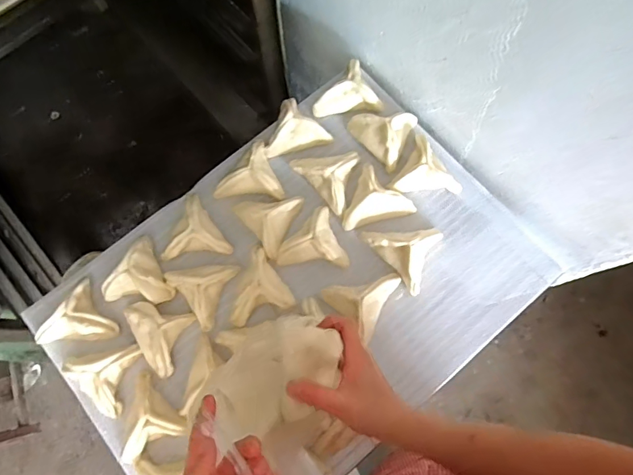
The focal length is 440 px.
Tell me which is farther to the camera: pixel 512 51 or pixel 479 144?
pixel 479 144

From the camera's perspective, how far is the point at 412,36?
0.656 m

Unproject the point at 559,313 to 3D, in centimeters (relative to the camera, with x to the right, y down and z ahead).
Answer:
(73.6, 23.1, 133.0)

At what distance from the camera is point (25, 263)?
46.69 inches

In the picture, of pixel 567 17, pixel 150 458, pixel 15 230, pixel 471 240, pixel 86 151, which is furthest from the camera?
pixel 86 151

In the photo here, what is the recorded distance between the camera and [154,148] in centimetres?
151.1

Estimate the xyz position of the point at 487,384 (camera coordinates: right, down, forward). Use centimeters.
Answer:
(48.9, 41.9, 125.7)

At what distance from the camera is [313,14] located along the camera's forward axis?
33.28 inches

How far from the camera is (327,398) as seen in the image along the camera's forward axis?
0.424 metres

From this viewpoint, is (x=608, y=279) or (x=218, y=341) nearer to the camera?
(x=218, y=341)

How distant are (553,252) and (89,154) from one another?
1.476 m

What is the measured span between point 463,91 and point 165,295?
54.5 centimetres

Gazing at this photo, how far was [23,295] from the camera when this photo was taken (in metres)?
1.034

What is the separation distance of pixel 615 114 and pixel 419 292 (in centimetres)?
34.1

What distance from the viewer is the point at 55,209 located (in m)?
1.520

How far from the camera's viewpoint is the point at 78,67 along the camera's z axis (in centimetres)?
156.1

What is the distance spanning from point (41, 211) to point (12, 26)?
2.043ft

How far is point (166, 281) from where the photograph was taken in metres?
0.680

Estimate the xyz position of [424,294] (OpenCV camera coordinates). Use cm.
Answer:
(16.8, 8.8, 68.2)

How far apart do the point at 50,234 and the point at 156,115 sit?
0.535 metres

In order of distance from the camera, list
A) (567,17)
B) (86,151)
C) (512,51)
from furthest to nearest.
(86,151) > (512,51) > (567,17)

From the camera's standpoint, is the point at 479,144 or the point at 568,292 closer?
the point at 479,144

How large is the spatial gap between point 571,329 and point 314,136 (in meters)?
1.075
